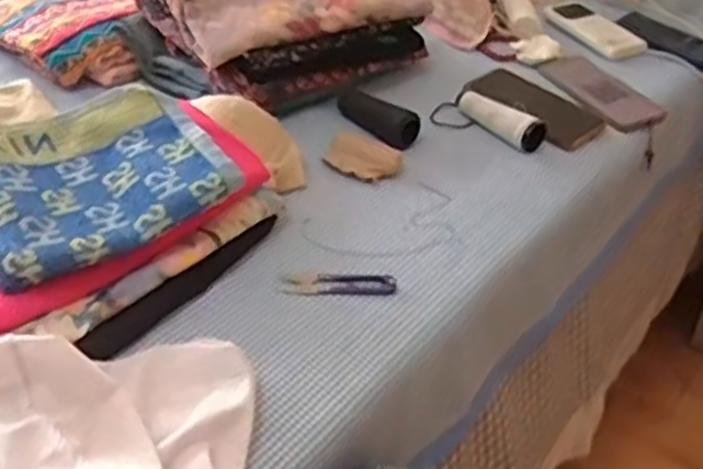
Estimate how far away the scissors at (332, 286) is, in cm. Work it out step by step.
Edge pixels: (282, 284), (396, 284)
Actual size across the view ≈ 10.1 cm
Size in the image = 396 - 282 = 114 px
Focal length ≈ 770 px
Distance from the camera = focal length × actual size / size in the image = 770 × 10.1 / 114 = 68.2 cm
